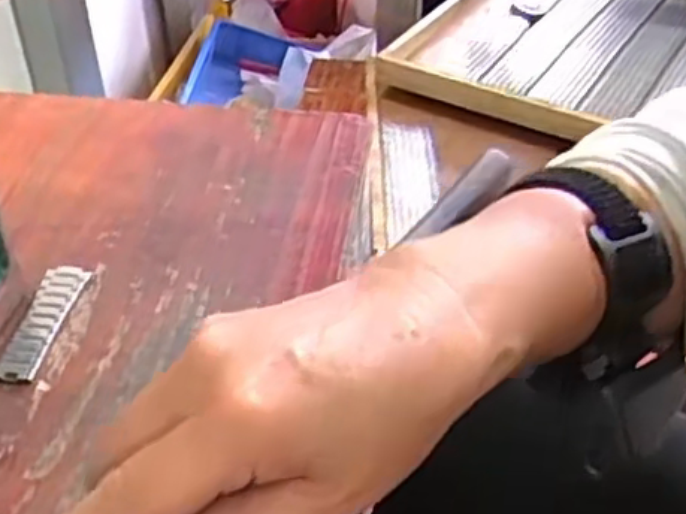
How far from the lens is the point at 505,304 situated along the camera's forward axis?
268 millimetres

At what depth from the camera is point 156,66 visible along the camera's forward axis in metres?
1.697

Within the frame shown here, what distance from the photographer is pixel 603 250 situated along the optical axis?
11.90 inches

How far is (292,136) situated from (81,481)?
260mm

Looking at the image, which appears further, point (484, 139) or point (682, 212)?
point (484, 139)

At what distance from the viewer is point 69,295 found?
1.439ft

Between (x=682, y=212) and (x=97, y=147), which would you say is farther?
(x=97, y=147)

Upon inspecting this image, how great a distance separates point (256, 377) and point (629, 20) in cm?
96.9

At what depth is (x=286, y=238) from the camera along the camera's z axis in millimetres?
476

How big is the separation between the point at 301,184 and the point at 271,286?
0.267 feet

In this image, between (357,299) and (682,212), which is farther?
(682,212)

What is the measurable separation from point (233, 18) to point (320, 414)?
1620 mm

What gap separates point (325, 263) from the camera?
0.461 m

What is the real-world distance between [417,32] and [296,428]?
86.7 cm

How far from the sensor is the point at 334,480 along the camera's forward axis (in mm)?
242

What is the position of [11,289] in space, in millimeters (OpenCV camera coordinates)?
(-152, 15, 421)

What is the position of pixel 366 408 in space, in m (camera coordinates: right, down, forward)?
(0.006, 0.040, 0.240)

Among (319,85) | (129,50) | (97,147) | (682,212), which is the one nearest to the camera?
(682,212)

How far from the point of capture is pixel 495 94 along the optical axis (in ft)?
3.104

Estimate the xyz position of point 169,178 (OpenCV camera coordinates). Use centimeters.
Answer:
(-9.7, -4.4, 51.3)

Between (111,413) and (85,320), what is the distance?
0.059 metres

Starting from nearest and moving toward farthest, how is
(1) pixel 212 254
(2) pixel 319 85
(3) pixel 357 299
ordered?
(3) pixel 357 299 → (1) pixel 212 254 → (2) pixel 319 85

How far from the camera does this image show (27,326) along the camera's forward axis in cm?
42.0
